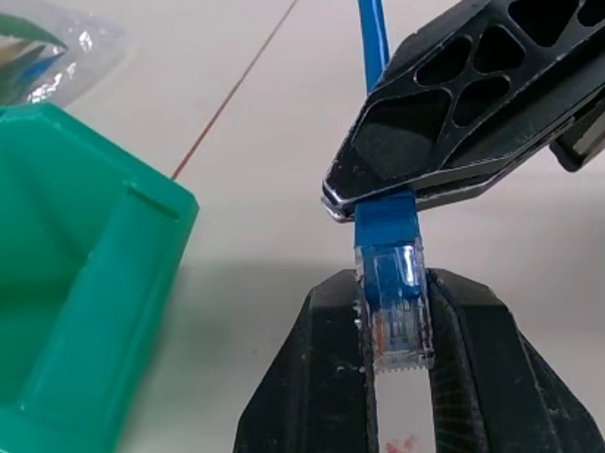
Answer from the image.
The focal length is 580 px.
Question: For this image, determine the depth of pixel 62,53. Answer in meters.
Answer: 0.386 meters

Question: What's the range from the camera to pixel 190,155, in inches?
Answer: 12.4 inches

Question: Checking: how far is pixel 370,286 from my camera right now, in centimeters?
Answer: 9.1 centimeters

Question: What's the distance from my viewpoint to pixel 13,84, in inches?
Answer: 14.2 inches

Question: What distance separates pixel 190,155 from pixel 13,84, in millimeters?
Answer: 131 millimeters

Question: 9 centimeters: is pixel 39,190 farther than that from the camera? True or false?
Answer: true

